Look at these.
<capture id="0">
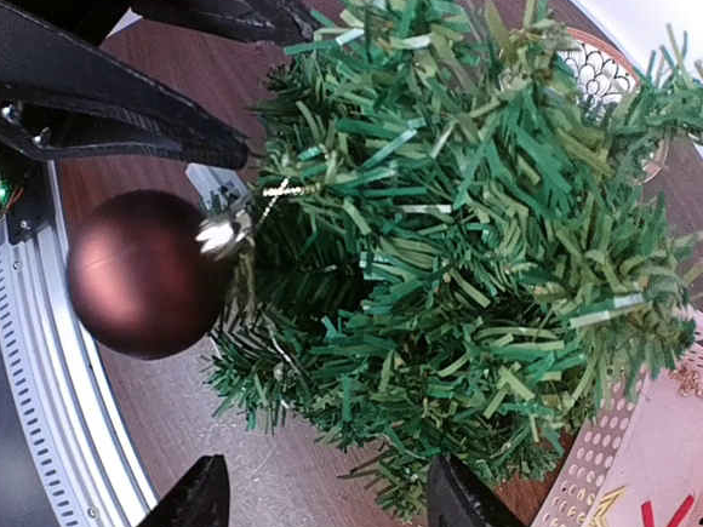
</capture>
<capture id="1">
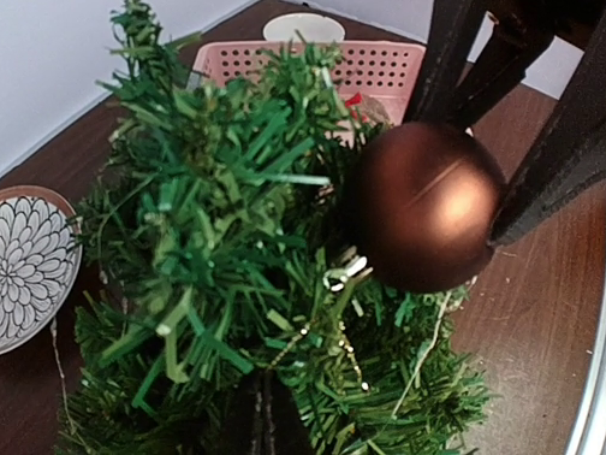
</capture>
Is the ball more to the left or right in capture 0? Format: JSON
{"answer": "left"}
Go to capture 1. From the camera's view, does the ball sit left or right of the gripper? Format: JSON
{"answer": "right"}
